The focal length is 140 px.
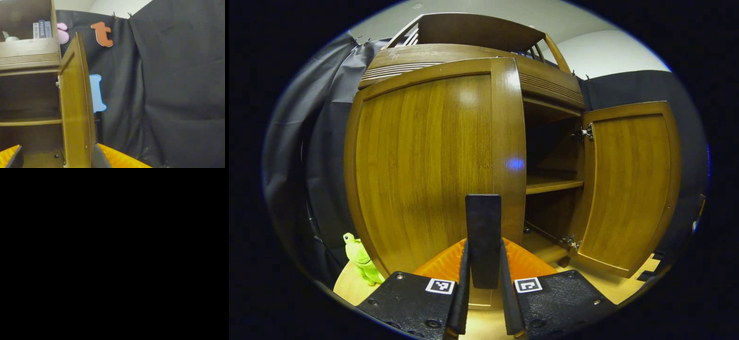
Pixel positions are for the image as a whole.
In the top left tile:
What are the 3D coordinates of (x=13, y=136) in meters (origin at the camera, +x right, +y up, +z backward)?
(-0.551, -0.359, -0.585)

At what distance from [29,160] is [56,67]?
57.4 cm

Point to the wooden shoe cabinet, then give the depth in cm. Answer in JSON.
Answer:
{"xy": [5, 57], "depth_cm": 39.4}

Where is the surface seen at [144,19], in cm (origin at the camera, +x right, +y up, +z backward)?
(38.4, 69.6, -120.9)

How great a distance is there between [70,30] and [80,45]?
0.947m

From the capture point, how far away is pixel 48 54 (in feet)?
1.572

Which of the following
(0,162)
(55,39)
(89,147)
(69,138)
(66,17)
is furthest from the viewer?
(66,17)

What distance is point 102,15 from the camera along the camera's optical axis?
131.3 centimetres

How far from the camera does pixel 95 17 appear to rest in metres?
1.250

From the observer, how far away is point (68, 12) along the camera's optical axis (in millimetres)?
1116

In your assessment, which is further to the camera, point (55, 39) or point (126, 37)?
point (126, 37)

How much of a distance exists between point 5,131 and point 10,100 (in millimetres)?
223

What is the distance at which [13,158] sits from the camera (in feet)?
0.274

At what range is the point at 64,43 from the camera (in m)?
0.991

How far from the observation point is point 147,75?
118.6 cm

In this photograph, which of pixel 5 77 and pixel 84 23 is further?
pixel 84 23

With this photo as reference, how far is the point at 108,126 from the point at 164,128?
0.453 m

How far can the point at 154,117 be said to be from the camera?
41.92 inches
